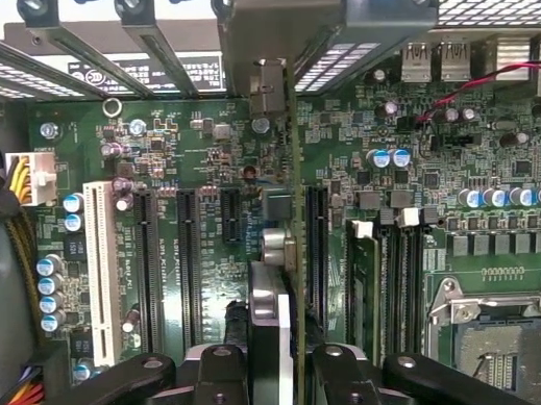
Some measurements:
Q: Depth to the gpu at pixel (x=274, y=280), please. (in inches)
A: The gpu at pixel (x=274, y=280) sits about 5.1 inches away.
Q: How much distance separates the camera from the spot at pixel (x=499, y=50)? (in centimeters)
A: It's roughly 17.1 centimeters from the lens.
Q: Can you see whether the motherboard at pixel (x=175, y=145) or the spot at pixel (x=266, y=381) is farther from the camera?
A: That's the motherboard at pixel (x=175, y=145).
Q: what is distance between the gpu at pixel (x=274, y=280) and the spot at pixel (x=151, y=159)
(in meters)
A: That's roughly 0.096 meters.
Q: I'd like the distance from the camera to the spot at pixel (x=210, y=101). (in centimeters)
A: Somewhere near 19.1 centimeters.
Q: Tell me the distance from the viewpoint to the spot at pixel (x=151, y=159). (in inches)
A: 7.5 inches.
